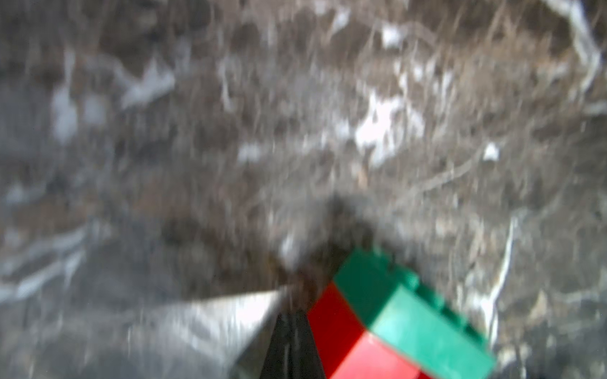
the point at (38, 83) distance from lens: 7.2 centimetres
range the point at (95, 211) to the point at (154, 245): 2.4 centimetres
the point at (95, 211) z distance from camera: 8.4 centimetres
